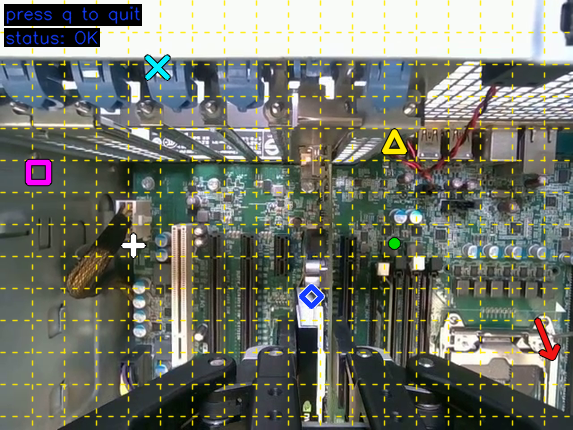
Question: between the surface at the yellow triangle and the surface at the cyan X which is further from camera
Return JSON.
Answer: {"value": "surface at the yellow triangle"}

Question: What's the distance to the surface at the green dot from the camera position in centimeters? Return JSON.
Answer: {"value_cm": 21.4}

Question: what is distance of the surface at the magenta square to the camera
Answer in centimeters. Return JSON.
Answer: {"value_cm": 15.2}

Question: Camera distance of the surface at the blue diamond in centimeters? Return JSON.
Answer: {"value_cm": 16.8}

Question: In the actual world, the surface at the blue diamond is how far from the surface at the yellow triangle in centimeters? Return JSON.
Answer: {"value_cm": 8.0}

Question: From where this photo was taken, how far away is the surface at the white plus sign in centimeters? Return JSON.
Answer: {"value_cm": 22.2}

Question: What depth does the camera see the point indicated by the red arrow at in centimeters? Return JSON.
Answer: {"value_cm": 21.7}

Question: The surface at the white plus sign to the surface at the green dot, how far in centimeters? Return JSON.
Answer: {"value_cm": 16.2}

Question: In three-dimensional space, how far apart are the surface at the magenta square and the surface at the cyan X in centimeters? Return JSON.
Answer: {"value_cm": 9.6}

